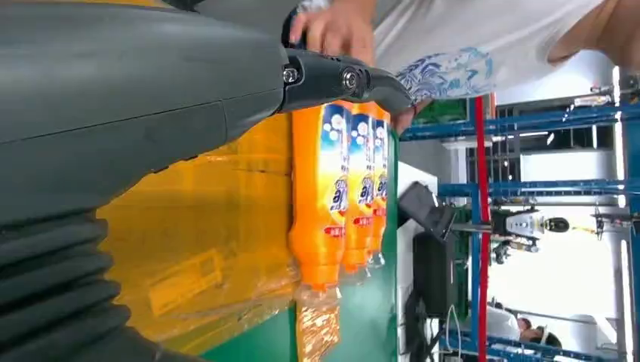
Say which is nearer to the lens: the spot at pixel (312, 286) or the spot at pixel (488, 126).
The spot at pixel (312, 286)
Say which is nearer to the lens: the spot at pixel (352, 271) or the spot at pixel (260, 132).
The spot at pixel (260, 132)
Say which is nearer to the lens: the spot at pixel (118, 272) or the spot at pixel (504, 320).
The spot at pixel (118, 272)
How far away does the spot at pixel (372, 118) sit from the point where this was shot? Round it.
Approximately 50 centimetres
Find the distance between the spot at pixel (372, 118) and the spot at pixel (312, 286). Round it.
Approximately 26 centimetres
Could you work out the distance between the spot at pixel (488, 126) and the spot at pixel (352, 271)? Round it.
Approximately 219 centimetres
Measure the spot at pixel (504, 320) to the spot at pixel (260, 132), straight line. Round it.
Approximately 248 centimetres
